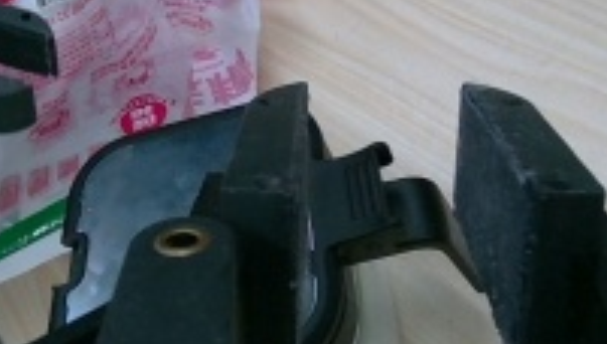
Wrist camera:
(1) How far off is the spot at pixel <10, 306> from whoever took this picture?
Solution: 28.4 cm or so.
(2) Tell me the distance from the camera to the spot at pixel <285, 137>.
Solution: Estimated at 8.7 cm.
(3) How far does the spot at pixel <67, 52> lie from the point of view of this shot?
Solution: It's 32.7 cm away.
(4) Verify: the spot at pixel <542, 312> has smaller depth from the camera than the spot at pixel <391, 306>. (yes/no)
Solution: Yes
